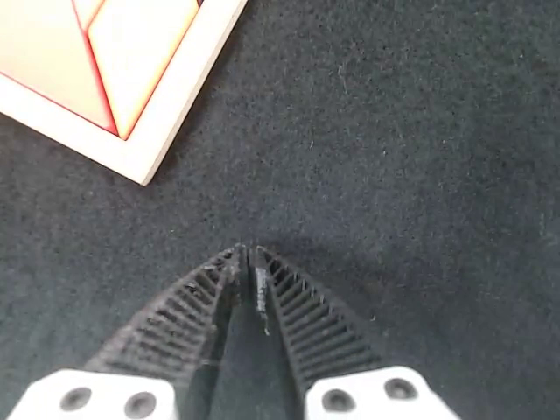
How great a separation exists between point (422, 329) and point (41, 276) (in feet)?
0.43

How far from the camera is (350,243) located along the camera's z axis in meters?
0.14

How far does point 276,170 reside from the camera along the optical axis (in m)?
0.14

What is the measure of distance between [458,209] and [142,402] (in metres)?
0.12

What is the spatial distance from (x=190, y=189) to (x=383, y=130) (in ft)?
0.24

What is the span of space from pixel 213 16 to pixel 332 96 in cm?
4.9

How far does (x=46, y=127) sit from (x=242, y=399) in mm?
110

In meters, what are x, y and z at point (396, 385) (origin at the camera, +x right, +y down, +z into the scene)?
(0.024, 0.035, 0.078)

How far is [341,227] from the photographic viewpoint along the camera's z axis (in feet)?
0.46

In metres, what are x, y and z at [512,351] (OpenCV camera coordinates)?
(0.086, 0.053, 0.144)

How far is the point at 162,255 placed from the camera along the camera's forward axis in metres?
0.13

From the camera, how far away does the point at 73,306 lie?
5.14 inches

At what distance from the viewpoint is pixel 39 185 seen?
0.13 m

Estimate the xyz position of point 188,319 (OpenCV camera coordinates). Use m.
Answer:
(-0.021, 0.028, 0.096)

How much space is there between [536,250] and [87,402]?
0.15 meters

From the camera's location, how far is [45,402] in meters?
0.07

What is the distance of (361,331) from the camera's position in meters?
0.09

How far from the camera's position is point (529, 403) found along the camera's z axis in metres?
0.14
